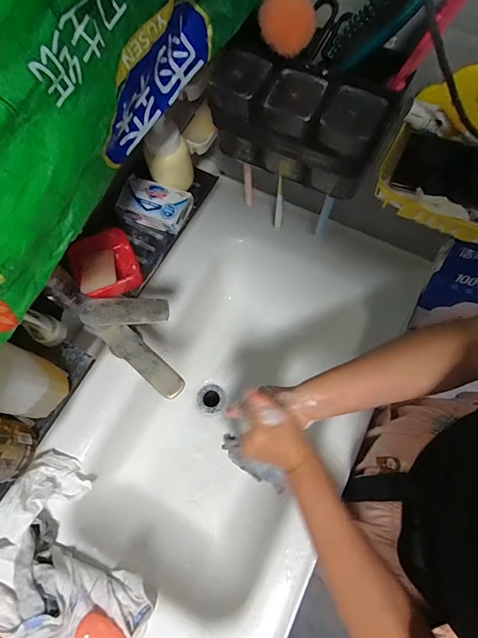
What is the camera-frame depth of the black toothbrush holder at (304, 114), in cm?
47.3
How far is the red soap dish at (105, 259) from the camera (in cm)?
52.1
